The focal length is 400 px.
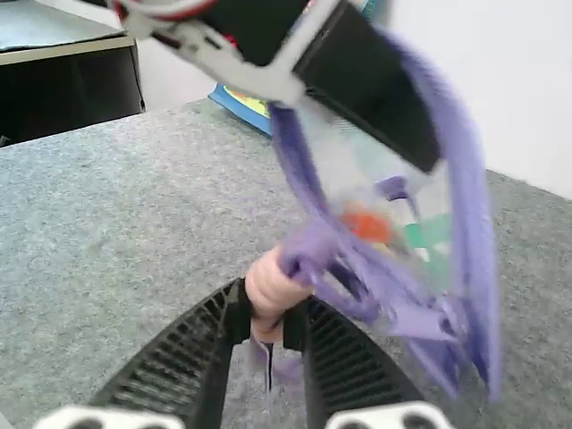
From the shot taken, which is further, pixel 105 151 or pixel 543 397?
pixel 105 151

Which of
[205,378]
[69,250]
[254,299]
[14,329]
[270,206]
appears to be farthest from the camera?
[270,206]

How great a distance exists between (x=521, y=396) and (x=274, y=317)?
0.682 feet

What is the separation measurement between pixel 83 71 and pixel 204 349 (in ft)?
4.783

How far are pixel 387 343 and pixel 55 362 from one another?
22.0 centimetres

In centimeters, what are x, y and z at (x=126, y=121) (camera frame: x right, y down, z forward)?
(-25.0, -13.9, 60.1)

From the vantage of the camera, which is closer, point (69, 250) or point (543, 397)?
point (543, 397)

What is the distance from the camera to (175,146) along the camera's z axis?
0.532 metres

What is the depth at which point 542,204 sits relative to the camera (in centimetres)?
42.2

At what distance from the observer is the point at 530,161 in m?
0.447

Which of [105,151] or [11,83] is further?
[11,83]

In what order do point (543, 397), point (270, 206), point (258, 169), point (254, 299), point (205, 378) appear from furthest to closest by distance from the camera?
point (258, 169) > point (270, 206) > point (543, 397) > point (254, 299) > point (205, 378)

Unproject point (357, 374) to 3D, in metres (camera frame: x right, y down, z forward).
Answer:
(0.014, 0.035, 0.089)

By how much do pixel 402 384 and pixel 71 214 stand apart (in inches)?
15.68

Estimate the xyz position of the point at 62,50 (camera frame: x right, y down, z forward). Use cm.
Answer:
(-62.9, -44.4, 109.0)

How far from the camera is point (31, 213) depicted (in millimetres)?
400

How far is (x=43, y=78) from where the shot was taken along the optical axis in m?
1.294

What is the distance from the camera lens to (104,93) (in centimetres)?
134.6

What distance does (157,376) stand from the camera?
0.275 feet

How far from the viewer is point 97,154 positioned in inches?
20.07

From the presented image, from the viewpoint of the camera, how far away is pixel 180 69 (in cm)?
102.2

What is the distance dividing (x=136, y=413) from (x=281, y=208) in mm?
341

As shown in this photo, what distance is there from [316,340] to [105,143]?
520mm
